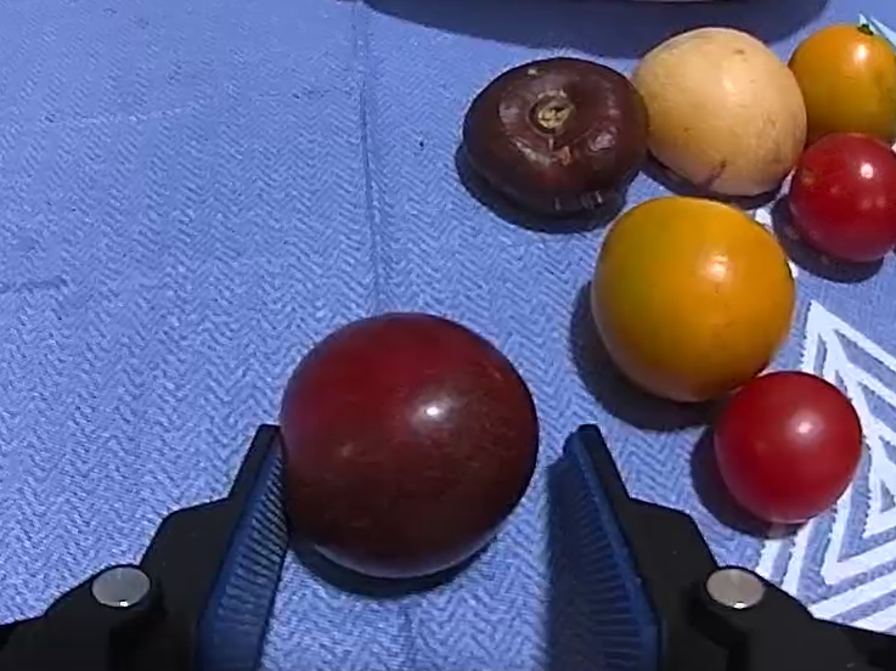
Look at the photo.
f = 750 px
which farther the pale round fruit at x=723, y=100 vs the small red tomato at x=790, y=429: the pale round fruit
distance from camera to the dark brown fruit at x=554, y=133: 6.3 in
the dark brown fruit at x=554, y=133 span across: 1.6 in
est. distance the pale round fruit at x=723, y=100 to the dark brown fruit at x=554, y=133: 1.6 in
